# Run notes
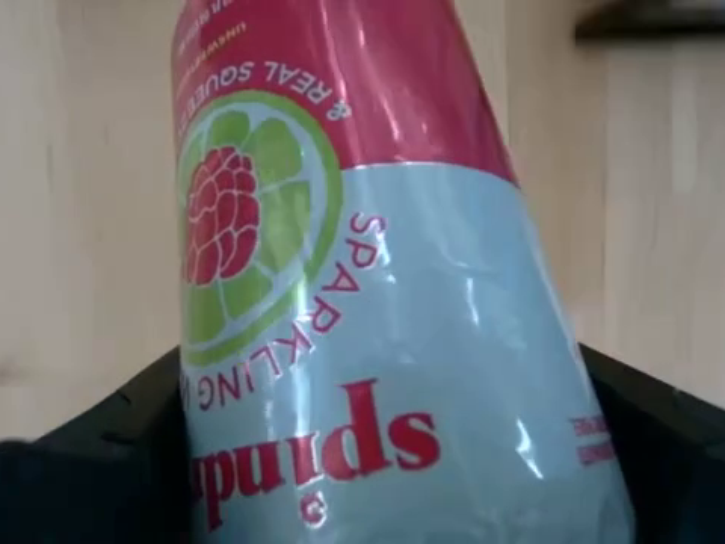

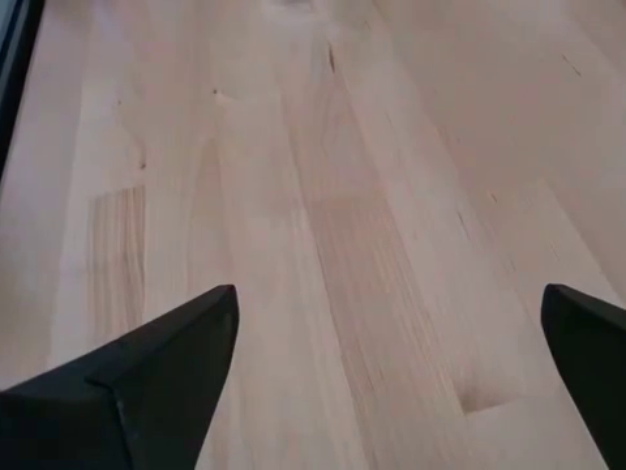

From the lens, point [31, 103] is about 33.3cm away.
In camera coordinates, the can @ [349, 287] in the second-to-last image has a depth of 6.3cm.
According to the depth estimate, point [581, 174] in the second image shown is 24.0cm from the camera.
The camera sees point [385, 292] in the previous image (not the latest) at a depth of 6.3cm.
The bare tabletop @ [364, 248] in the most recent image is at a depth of 23.3cm.
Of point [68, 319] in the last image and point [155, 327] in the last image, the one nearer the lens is point [155, 327] in the last image.
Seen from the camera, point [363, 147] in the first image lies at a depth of 7.0cm.
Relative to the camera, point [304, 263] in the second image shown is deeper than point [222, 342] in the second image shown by 13.8cm.
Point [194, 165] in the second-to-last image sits 8.1cm from the camera.
